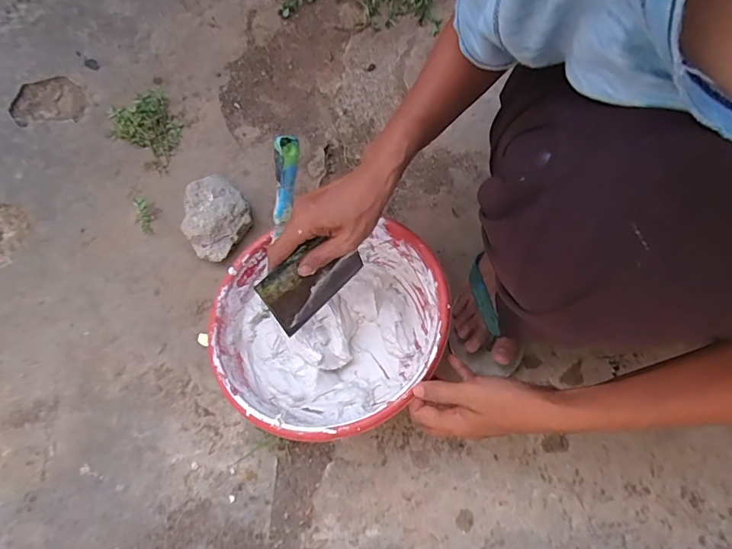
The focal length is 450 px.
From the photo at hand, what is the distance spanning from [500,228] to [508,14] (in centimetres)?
11.2

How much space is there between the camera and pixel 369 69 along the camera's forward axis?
726 millimetres

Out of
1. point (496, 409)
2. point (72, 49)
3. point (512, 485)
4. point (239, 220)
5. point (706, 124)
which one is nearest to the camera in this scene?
point (706, 124)

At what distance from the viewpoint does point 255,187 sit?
0.658 meters

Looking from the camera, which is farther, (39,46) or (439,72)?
(39,46)

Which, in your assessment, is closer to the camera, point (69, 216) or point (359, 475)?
point (359, 475)

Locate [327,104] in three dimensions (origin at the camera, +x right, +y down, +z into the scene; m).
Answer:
(-0.060, -0.266, 0.708)

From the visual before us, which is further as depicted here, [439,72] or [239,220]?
[239,220]

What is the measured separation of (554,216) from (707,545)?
0.529 metres

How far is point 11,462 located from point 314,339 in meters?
0.392

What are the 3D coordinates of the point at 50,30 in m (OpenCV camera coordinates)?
(-0.535, -0.414, 0.766)

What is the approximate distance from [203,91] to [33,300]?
0.393m

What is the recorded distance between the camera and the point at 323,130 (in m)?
0.690

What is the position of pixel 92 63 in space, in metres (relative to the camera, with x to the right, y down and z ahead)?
(-0.443, -0.342, 0.732)

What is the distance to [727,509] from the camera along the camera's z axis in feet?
1.692

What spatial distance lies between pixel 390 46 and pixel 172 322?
545mm

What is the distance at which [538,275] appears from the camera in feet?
0.709

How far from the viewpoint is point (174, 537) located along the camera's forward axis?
0.506 meters

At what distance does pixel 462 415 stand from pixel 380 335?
0.579ft

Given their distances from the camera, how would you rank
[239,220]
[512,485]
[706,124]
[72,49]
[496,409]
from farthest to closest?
[72,49], [239,220], [512,485], [496,409], [706,124]

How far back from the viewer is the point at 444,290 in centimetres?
46.5

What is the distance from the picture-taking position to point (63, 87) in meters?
0.719

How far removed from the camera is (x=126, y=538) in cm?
50.6
